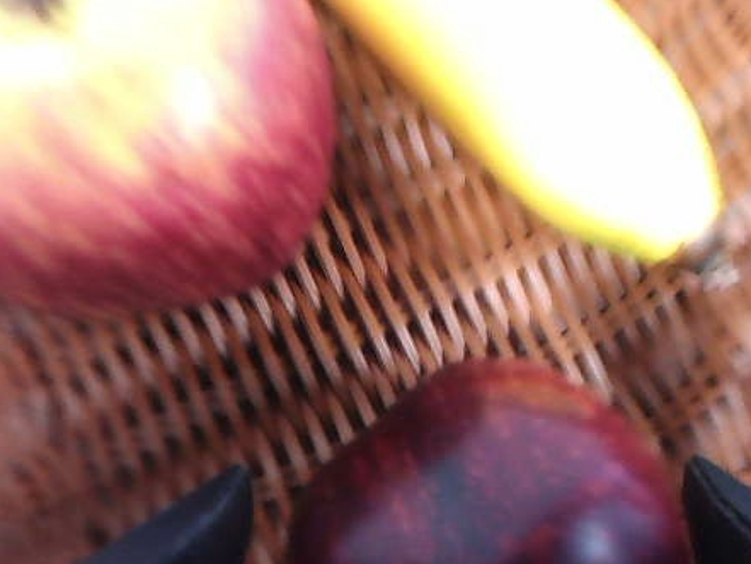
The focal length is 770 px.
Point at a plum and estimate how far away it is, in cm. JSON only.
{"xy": [491, 542], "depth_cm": 9.8}
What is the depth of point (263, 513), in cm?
15.6
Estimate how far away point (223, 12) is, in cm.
10.8
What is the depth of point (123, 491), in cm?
15.5
